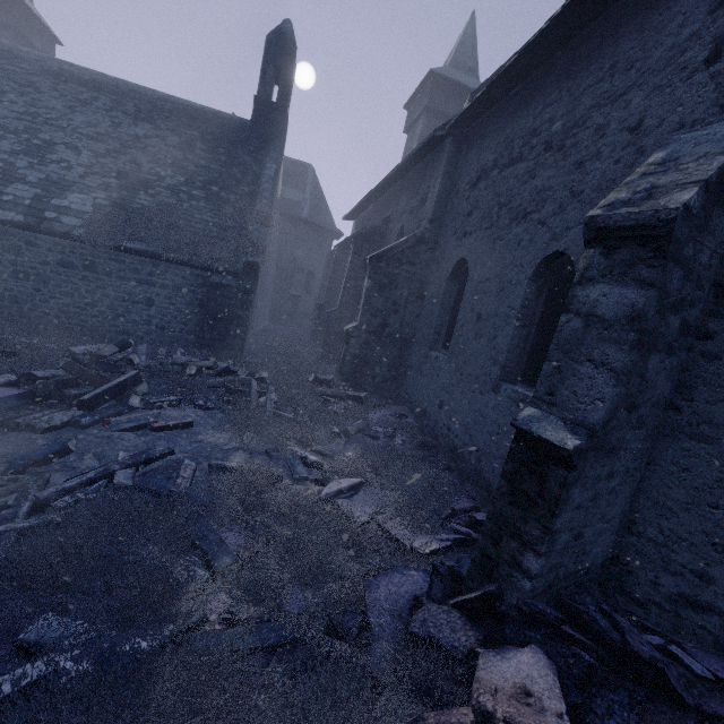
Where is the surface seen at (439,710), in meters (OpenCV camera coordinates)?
(0.52, 2.34, 2.43)

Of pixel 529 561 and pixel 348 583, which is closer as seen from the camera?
pixel 529 561

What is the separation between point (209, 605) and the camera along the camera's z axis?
10.1 feet

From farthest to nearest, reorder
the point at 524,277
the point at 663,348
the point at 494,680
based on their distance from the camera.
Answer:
the point at 524,277, the point at 663,348, the point at 494,680

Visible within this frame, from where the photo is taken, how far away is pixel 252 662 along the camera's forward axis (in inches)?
98.0

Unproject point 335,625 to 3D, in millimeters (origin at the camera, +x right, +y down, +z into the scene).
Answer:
(-229, 2266, 3119)

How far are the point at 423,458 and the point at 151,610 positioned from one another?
4.79m

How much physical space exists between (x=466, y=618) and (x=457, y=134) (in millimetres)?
9517

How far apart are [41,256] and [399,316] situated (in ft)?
31.6

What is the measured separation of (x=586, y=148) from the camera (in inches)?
187

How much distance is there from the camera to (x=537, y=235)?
540 centimetres

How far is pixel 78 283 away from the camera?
990 centimetres

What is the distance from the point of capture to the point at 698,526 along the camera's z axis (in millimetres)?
3379

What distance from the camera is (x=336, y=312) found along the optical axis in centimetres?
1331

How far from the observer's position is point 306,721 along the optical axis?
7.47 ft

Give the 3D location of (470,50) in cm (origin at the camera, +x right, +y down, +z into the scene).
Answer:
(624, -1800, 2091)

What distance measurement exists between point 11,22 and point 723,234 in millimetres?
35565

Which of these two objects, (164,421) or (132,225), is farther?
(132,225)

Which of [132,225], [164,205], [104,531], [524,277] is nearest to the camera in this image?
[104,531]

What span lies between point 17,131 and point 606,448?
16.7 meters

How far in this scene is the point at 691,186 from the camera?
2703mm

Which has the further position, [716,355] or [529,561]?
[716,355]

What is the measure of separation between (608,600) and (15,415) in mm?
7887
